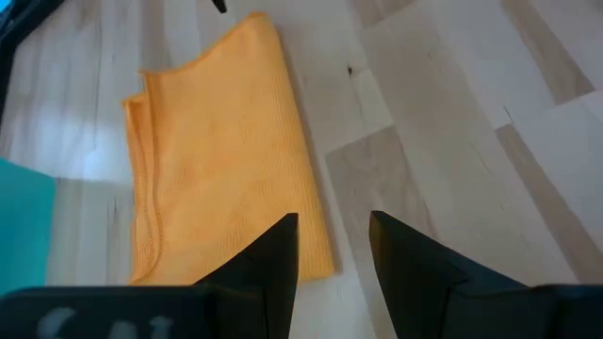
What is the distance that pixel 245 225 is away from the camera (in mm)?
205

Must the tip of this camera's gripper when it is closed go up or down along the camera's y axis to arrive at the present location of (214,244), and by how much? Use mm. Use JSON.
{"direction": "down", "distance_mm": 31}

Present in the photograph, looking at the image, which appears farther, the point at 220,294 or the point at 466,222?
the point at 466,222

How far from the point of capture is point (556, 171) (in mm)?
138

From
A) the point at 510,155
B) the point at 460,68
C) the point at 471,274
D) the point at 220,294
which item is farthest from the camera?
the point at 460,68

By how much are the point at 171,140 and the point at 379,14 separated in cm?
19.1

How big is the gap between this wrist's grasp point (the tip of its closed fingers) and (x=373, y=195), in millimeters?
70

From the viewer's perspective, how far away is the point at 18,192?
0.306m

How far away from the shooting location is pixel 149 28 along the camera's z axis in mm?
343

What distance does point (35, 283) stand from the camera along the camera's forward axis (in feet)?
0.953

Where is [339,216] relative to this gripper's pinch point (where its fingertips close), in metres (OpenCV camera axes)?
(0.011, 0.006, 0.069)

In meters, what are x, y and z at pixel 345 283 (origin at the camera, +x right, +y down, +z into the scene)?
(0.023, 0.061, 0.167)

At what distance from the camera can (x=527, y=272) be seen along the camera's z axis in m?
0.132

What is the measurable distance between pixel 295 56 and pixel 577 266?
8.04 inches

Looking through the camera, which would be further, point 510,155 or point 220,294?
point 510,155

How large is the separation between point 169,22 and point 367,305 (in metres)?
0.339

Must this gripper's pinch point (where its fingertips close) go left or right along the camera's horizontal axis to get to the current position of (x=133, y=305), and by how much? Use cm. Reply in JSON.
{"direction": "left", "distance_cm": 3.0}

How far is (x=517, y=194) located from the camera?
14.2 centimetres

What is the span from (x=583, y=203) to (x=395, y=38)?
0.442 feet

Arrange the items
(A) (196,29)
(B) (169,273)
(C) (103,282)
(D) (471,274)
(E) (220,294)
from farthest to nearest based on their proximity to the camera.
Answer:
(A) (196,29), (C) (103,282), (B) (169,273), (D) (471,274), (E) (220,294)

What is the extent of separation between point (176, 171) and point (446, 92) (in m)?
0.207

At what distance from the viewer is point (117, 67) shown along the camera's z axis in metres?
0.353

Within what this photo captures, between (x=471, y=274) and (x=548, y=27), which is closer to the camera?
(x=471, y=274)

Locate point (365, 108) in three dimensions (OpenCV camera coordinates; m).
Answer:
(0.038, -0.040, 0.191)

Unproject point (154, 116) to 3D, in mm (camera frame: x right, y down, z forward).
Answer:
(-135, -51, 274)

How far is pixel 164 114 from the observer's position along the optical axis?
273 millimetres

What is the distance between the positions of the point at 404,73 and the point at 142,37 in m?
0.307
